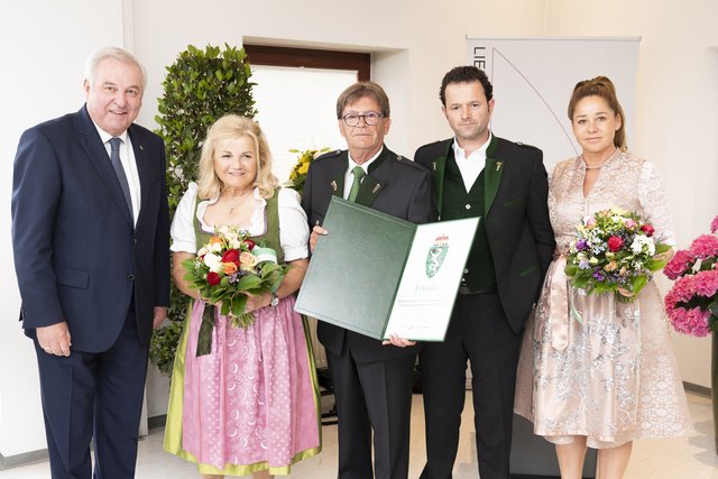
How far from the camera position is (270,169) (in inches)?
111

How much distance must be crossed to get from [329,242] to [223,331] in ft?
1.87

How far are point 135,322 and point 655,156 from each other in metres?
3.87

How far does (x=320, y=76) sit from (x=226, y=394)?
9.83 feet

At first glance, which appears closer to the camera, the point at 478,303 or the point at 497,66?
the point at 478,303

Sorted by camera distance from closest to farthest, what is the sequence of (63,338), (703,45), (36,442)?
1. (63,338)
2. (36,442)
3. (703,45)

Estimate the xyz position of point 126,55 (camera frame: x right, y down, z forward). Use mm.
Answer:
(-878, -694, 2619)

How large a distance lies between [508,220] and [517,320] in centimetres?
41

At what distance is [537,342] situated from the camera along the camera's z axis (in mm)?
2904

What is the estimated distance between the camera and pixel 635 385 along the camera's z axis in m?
2.74

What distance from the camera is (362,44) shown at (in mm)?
4871

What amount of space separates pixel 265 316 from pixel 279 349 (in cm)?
14

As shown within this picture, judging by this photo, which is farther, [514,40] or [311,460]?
[514,40]

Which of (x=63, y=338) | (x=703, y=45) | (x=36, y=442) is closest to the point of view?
(x=63, y=338)

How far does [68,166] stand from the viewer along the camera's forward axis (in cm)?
249

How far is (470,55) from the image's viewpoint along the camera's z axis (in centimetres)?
484

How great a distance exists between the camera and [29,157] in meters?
2.46

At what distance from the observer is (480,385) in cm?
288

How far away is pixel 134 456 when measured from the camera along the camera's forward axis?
9.32ft

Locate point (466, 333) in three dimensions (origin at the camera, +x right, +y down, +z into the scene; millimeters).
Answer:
(439, 386, 2848)

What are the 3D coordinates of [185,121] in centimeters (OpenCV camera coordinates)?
(-91, -62, 366)

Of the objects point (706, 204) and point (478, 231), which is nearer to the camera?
point (478, 231)

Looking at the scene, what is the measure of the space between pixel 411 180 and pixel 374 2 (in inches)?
104
